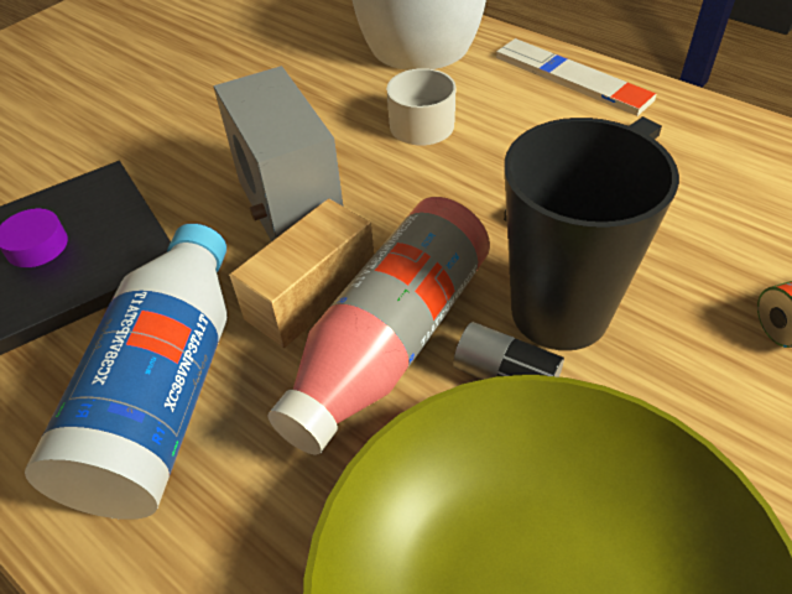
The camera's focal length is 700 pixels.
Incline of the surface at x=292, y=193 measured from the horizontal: 90°
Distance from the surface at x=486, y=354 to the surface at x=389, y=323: 2 inches
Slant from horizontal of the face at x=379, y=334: 33°
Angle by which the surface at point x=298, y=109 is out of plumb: 90°
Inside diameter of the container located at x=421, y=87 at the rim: 2 inches
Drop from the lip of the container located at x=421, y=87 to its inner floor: 1 inch
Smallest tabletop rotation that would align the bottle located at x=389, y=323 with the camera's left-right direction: 59°
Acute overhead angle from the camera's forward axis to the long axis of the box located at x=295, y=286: 43°
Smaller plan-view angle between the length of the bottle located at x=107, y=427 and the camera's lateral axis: 83°
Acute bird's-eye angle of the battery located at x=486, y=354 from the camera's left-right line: 29°
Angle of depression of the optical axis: 49°
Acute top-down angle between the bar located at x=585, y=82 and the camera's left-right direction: 42°
